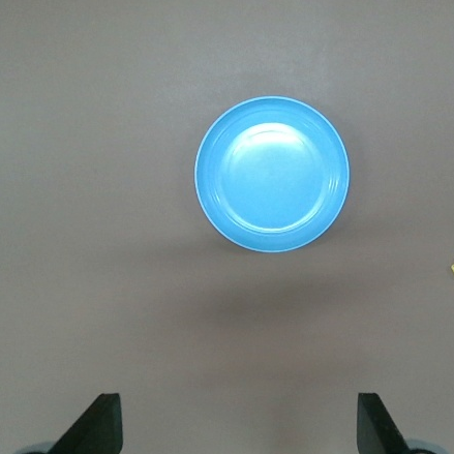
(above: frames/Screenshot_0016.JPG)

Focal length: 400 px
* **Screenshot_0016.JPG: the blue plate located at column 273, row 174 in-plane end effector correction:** Right: 20 millimetres / up: 131 millimetres.
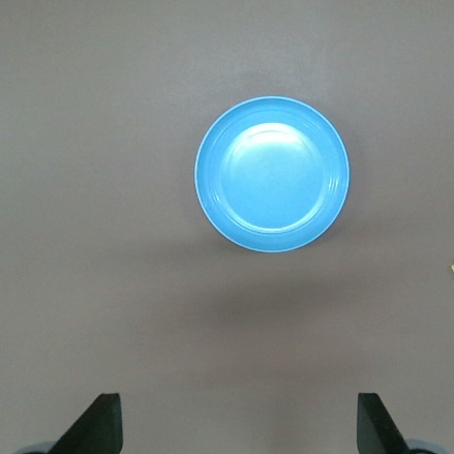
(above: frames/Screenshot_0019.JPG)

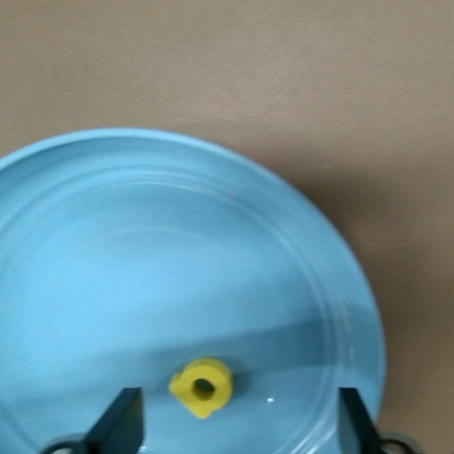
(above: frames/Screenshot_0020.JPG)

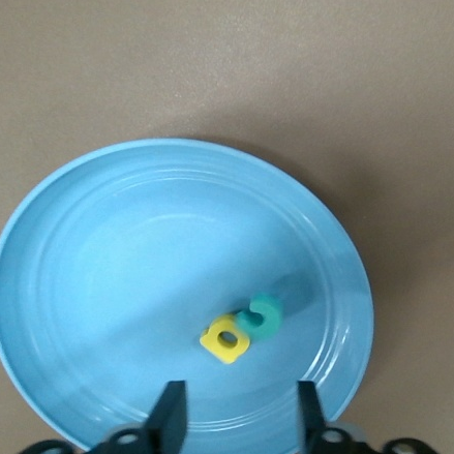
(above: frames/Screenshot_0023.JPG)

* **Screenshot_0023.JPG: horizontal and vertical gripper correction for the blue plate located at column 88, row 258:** Left: 85 millimetres / up: 54 millimetres.
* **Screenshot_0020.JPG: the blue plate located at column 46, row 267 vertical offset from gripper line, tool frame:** Up: 54 millimetres.
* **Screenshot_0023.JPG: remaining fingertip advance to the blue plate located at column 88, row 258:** 56 millimetres.
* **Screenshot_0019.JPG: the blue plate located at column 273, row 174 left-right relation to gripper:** Right.
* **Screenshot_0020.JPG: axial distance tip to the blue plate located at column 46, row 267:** 15 millimetres.
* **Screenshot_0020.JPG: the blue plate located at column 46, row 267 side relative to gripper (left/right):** Left.
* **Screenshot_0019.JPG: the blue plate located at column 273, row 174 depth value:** 531 millimetres.
